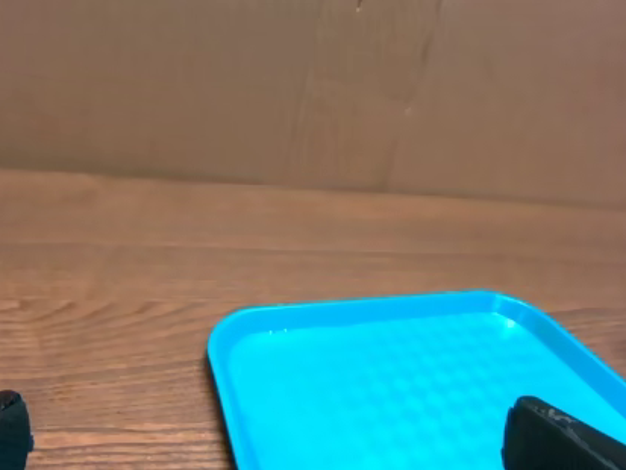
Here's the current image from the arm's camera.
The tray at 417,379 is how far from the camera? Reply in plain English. That's 0.361 m.
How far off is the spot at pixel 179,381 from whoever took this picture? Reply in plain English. It's roughly 0.316 m from the lens.
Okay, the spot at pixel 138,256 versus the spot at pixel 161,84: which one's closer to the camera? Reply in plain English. the spot at pixel 138,256
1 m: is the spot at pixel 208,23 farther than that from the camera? No.
